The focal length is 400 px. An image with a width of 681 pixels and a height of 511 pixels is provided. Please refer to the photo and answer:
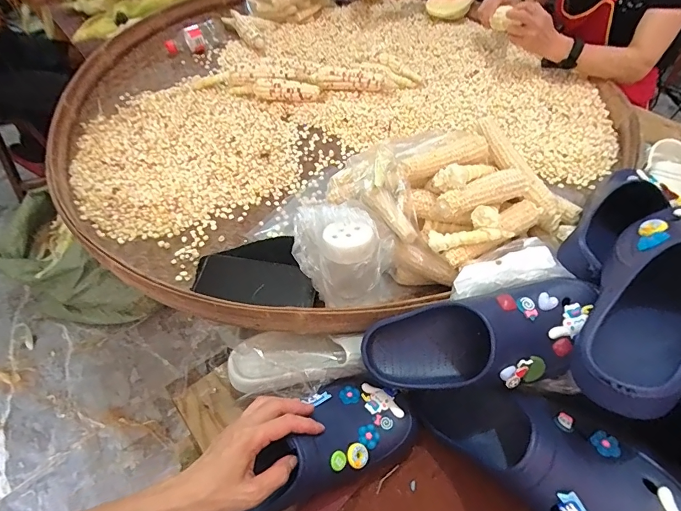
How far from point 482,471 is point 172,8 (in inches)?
58.27

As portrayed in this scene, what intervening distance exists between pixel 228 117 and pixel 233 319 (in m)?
0.562

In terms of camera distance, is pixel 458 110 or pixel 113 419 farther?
pixel 113 419

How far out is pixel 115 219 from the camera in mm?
734

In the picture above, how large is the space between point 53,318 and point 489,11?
1.745m

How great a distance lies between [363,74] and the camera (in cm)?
91.2

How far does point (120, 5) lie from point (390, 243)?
1.392m

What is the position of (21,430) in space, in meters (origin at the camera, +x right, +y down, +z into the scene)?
(-0.990, 0.541, 1.239)

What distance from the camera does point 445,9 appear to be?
1.184 metres

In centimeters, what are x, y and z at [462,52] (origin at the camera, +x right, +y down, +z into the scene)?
(32.1, -53.6, 105.6)

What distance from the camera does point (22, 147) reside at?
1.686 meters

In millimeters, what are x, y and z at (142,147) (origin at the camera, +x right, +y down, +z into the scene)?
(-423, -231, 855)

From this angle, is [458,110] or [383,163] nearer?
[383,163]

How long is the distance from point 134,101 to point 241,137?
0.366 m

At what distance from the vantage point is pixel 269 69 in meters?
0.947

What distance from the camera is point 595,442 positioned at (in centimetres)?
39.1

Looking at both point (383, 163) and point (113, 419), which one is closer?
point (383, 163)

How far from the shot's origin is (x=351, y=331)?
51.6 cm

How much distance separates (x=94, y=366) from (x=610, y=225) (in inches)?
59.79

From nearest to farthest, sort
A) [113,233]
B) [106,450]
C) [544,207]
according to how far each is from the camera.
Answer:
[544,207]
[113,233]
[106,450]

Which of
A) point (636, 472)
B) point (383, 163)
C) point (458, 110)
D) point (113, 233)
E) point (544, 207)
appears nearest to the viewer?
point (636, 472)

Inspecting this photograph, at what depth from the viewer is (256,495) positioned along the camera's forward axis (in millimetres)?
375

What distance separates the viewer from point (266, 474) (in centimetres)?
39.4
